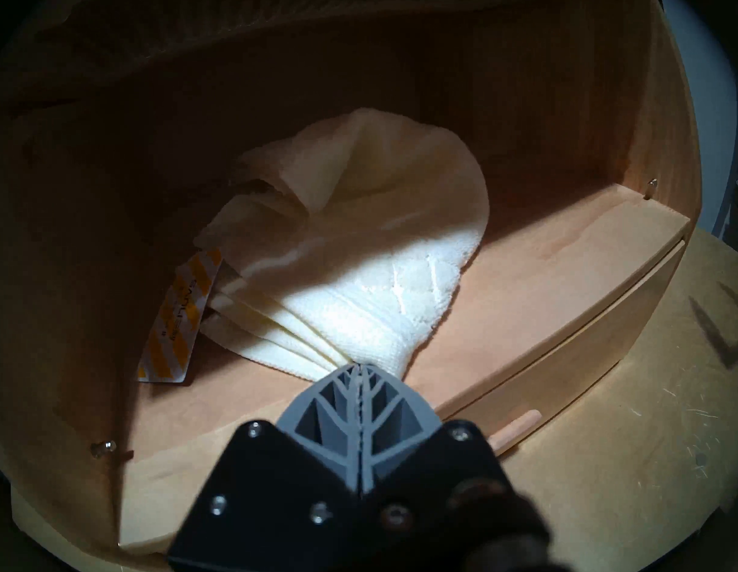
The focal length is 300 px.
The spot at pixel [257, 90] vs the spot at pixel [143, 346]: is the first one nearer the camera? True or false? False.
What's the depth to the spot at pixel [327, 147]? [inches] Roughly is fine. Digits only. 8
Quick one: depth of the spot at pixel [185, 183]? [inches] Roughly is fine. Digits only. 13
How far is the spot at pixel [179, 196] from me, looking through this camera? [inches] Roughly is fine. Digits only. 13
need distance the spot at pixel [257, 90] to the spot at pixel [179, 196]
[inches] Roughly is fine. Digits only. 6
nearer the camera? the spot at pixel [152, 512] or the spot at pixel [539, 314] spot at pixel [152, 512]
